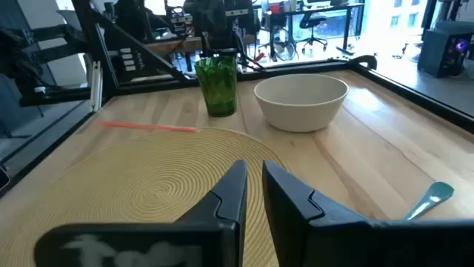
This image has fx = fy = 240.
the spoon at (440, 191) lateral displacement from the fingertips: 0.229 metres to the right.
the white bowl at (300, 99) left/right from fingers: 0.125 metres to the right.
viewer distance to the white bowl at (300, 99): 0.513 metres.
forward end effector travel left to the spoon at (440, 191): 0.142 metres.
